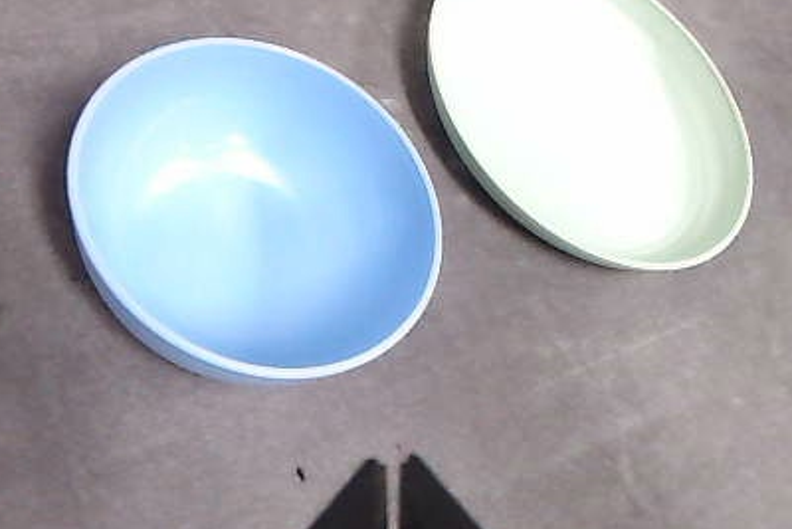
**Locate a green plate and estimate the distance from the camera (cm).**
(591,104), 50 cm

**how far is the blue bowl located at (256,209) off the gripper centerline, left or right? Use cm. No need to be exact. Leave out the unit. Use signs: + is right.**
-6

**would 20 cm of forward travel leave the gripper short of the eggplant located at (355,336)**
no eggplant in view

